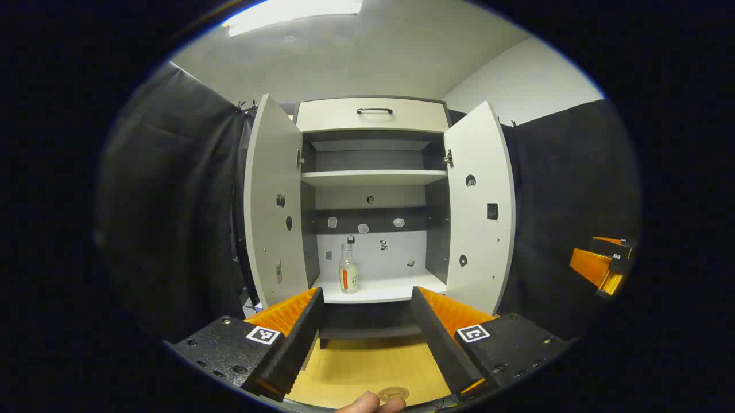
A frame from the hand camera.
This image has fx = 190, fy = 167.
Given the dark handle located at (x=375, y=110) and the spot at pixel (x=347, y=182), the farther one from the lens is the spot at pixel (x=347, y=182).
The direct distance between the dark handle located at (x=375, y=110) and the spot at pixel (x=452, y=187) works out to 364mm.
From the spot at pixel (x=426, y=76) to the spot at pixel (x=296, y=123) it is 1983mm.
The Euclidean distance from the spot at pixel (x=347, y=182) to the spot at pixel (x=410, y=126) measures 328mm.
